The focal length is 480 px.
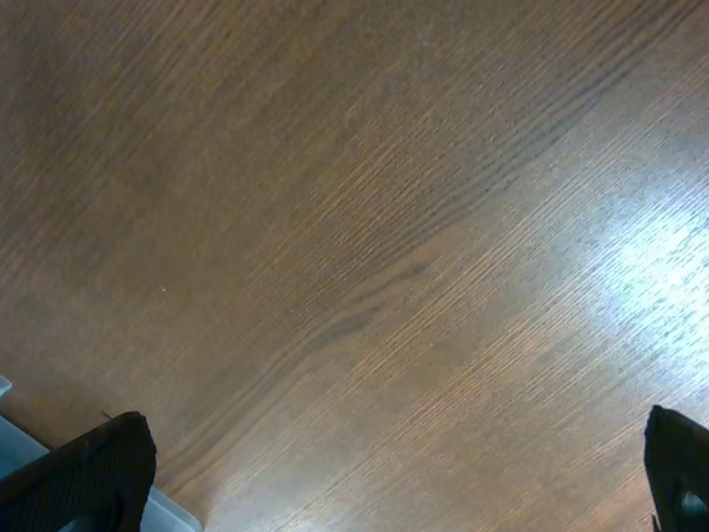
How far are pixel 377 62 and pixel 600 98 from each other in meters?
0.129

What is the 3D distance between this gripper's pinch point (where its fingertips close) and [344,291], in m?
0.210

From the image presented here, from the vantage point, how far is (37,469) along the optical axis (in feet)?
0.238

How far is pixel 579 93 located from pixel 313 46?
15.3cm

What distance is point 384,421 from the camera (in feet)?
1.071

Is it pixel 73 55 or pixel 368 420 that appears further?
pixel 368 420

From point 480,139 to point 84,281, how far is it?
0.260 m

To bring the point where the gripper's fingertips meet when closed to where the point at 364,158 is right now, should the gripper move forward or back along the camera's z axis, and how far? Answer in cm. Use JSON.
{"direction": "forward", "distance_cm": 18.7}

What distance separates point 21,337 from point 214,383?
12.9 centimetres

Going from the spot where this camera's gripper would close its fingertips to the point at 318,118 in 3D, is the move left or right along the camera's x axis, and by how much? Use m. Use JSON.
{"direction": "left", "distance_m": 0.026}

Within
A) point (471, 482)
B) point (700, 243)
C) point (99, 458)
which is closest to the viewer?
point (99, 458)

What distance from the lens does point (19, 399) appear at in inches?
13.22

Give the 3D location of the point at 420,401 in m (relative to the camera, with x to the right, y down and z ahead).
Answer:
(0.045, 0.091, 0.321)

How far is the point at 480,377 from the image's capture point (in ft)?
1.031

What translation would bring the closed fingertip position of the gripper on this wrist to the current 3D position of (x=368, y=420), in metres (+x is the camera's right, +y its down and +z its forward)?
(0.005, 0.071, 0.232)

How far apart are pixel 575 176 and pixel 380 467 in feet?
0.763

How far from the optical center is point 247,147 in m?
0.284

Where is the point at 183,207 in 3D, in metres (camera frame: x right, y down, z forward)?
(-0.102, -0.035, 0.295)

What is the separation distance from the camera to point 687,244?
28.4 centimetres

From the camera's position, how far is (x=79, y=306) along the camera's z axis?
31.6 centimetres

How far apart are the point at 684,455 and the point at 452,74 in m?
0.235

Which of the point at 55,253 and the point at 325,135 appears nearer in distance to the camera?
the point at 325,135

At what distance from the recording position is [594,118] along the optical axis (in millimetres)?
268

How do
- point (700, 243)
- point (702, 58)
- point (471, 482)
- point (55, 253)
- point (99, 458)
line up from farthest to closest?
point (471, 482) > point (55, 253) > point (700, 243) > point (702, 58) > point (99, 458)

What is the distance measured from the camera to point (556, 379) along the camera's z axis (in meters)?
0.312

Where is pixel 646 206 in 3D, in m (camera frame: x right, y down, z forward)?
(0.177, -0.036, 0.280)
